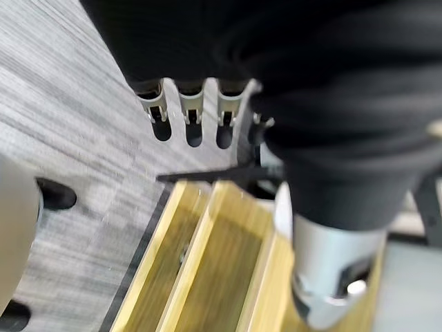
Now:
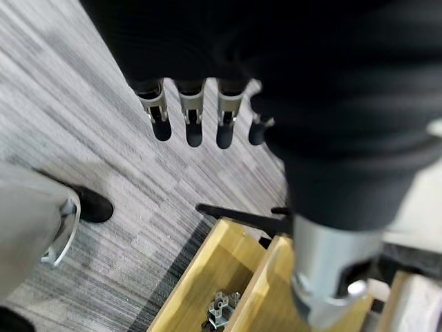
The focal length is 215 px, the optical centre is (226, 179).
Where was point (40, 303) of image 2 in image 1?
[30, 285]
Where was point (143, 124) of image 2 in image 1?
[88, 110]
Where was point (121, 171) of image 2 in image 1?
[76, 157]
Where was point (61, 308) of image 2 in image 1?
[50, 287]
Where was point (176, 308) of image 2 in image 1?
[154, 263]
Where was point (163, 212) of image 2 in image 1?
[126, 188]
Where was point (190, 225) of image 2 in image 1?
[154, 195]
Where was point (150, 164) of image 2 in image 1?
[103, 146]
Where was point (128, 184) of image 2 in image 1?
[86, 168]
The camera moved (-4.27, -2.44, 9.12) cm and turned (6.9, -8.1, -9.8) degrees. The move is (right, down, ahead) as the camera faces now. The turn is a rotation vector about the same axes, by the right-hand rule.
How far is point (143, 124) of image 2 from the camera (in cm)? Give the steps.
Match in image 1: (88, 110)
Lens distortion: small
Corrected for the turn = (88, 110) rotated by (-6.9, 8.1, 9.8) degrees = (141, 124)
Disparity in x = 141 − 143 = -2 px, too small to triangulate
Estimated depth ≈ 56.0 cm
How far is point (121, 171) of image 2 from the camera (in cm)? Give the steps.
Match in image 1: (76, 157)
Lens distortion: small
Corrected for the turn = (76, 157) rotated by (-6.9, 8.1, 9.8) degrees = (122, 163)
Disparity in y = 163 − 171 = -8 px, too small to triangulate
Estimated depth ≈ 53.1 cm
